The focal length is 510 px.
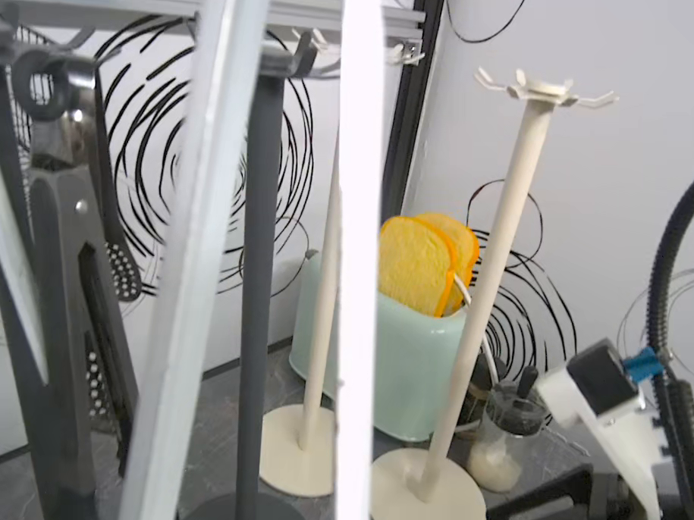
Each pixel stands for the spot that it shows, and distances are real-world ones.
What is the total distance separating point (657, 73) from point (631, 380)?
429mm

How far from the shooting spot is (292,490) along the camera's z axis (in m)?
0.526

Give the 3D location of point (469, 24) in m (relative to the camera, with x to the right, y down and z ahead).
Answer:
(0.163, -0.286, 0.725)

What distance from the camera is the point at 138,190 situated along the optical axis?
0.568 metres

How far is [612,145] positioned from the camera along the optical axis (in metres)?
0.619

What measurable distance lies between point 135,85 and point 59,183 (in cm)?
36.7

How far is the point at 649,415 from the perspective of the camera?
0.279 m

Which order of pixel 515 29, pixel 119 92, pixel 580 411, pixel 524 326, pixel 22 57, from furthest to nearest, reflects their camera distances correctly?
pixel 524 326 > pixel 515 29 > pixel 119 92 > pixel 580 411 > pixel 22 57

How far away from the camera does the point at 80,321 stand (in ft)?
0.727

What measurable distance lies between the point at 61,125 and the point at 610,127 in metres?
0.593

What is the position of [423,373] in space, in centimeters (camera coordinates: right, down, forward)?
(8.7, 12.3, 56.3)

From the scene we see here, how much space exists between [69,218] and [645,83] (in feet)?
1.968

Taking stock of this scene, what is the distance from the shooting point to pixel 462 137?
76.0cm

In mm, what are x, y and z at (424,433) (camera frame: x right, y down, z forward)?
(94, 200, 595)

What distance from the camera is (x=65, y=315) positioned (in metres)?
0.214

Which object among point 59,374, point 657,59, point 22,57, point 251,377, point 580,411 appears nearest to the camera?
point 22,57

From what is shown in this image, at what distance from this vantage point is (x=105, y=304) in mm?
232

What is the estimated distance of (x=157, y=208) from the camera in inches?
23.30

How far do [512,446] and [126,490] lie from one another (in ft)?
1.787

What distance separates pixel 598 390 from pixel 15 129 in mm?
303

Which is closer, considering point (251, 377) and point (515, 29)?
point (251, 377)

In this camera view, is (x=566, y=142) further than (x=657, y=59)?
Yes

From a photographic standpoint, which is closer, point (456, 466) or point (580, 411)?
point (580, 411)
